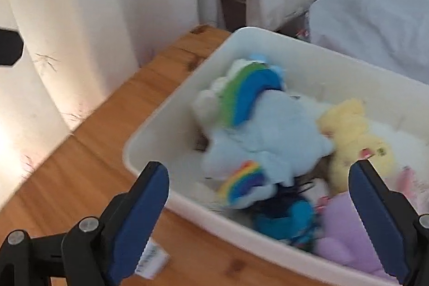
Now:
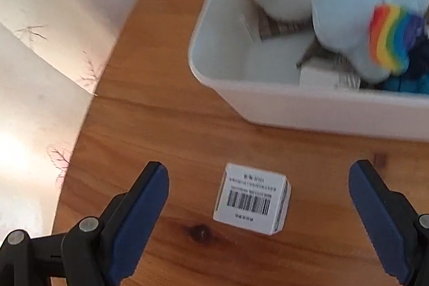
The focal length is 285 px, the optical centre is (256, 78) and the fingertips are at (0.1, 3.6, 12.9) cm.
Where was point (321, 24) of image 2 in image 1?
[204, 160]
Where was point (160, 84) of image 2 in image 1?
[115, 149]
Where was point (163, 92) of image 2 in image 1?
[115, 156]
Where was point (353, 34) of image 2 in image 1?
[223, 174]
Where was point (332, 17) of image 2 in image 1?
[212, 158]
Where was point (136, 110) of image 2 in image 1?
[93, 160]
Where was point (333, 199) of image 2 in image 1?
[192, 276]
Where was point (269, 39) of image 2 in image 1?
[200, 152]
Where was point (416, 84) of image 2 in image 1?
[269, 221]
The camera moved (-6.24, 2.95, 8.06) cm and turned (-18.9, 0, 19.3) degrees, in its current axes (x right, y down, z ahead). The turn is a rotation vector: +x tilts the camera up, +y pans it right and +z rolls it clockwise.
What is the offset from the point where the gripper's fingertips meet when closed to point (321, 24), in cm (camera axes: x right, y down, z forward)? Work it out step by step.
Match in image 1: (204, 160)
Lens distortion: small
Without the rotation = (204, 160) rotated by (18.9, 0, -19.3) degrees = (220, 77)
Parallax in x = 220 - 321 = -101 px
Pixels from centre = 220 - 256 = -36 px
Depth = (focal length * move right - pixels from centre * move ahead) / parallax = (285 * (-6.24) - (-36) * 8.06) / (-101) = (-1778.4 - (-290.16)) / (-101) = -1488.24 / (-101) = 14.7 cm
Right of the camera ~ 3.5 cm
Down from the camera ~ -2.9 cm
Offset = (right, down, depth) - fingertips = (3.5, -2.9, 14.7) - (0.1, 3.6, 12.9) = (3.4, -6.5, 1.8) cm
Is that point where the fingertips would close? no
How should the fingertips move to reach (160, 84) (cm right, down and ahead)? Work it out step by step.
Match in image 1: (115, 149)
Lens distortion: too large to triangulate
Depth by eye ~ 24.8 cm
Right of the camera ~ -8.7 cm
Down from the camera ~ 0.5 cm
Offset = (right, down, depth) - fingertips = (-8.7, 0.5, 24.8) - (0.1, 3.6, 12.9) = (-8.8, -3.1, 11.9) cm
Is that point where the fingertips would close? no
